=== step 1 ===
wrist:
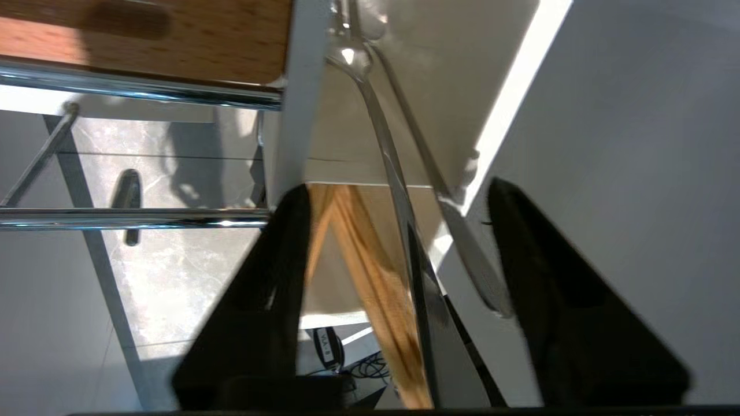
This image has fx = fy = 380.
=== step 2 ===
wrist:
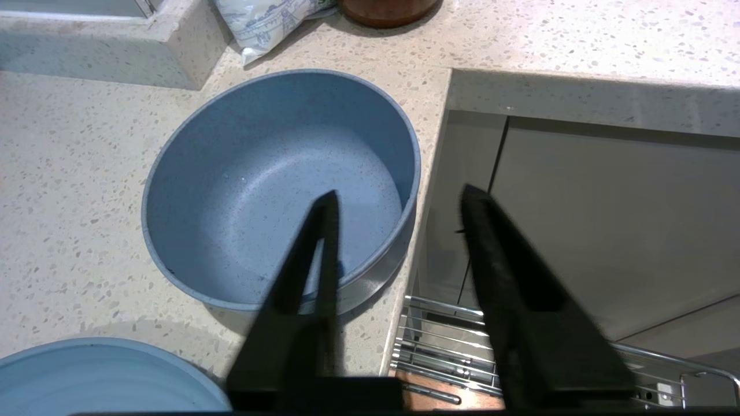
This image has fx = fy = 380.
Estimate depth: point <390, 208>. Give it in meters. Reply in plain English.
Seen from the camera, point <390, 208> lies at a depth of 0.194 m.
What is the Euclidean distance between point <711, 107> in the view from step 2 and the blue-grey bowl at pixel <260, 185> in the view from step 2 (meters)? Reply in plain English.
Going straight from point <711, 107> in the view from step 2 to the blue-grey bowl at pixel <260, 185> in the view from step 2 covers 0.273 m.
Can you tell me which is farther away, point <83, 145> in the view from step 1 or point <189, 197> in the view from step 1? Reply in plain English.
Of point <83, 145> in the view from step 1 and point <189, 197> in the view from step 1, the more distant from the viewpoint is point <189, 197> in the view from step 1.
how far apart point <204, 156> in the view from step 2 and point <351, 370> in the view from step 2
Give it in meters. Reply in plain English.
The real-world distance between point <204, 156> in the view from step 2 and point <351, 370> in the view from step 2 is approximately 0.124 m.
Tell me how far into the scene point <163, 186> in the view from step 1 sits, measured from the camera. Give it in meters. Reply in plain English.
From the look of it, point <163, 186> in the view from step 1 is 0.803 m from the camera.
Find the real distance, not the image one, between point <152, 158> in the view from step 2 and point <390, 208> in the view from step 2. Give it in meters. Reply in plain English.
distance from point <152, 158> in the view from step 2 to point <390, 208> in the view from step 2 is roughly 0.166 m
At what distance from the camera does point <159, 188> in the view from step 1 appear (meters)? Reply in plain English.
Seen from the camera, point <159, 188> in the view from step 1 lies at a depth of 0.801 m.
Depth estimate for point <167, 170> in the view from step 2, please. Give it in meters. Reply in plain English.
Looking through the camera, point <167, 170> in the view from step 2 is about 0.168 m away.
